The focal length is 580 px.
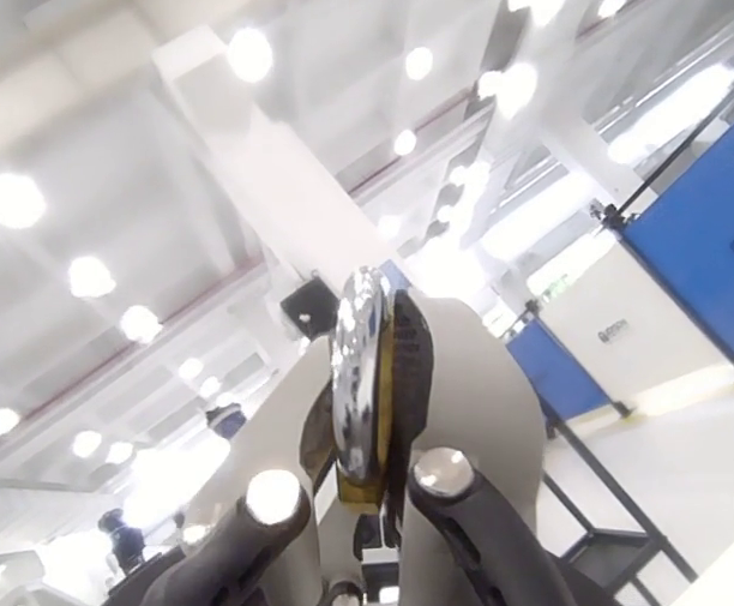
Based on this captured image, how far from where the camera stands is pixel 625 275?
332.8 centimetres

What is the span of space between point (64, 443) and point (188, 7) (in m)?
4.09

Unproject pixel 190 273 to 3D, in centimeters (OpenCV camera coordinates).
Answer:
(-133.9, -22.2, 442.6)

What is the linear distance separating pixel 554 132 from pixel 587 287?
2106mm

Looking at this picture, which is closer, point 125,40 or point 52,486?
point 125,40

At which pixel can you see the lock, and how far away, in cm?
(355, 411), 13.6 cm

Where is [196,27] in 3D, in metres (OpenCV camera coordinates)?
(-0.713, -1.148, 2.490)

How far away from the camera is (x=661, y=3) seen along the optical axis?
470.7cm

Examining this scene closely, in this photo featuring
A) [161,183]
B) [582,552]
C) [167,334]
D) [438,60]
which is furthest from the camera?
[167,334]

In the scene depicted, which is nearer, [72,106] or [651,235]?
[72,106]

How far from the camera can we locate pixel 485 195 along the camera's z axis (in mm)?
5446

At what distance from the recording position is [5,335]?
3.69m

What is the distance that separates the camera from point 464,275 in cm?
571.1

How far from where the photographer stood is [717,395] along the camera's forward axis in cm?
321.7

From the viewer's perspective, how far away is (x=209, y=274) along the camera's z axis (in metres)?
4.58

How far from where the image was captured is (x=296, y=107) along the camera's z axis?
3629 mm

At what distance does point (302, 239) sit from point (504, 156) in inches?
121.79

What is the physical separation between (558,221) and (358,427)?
569.2 cm
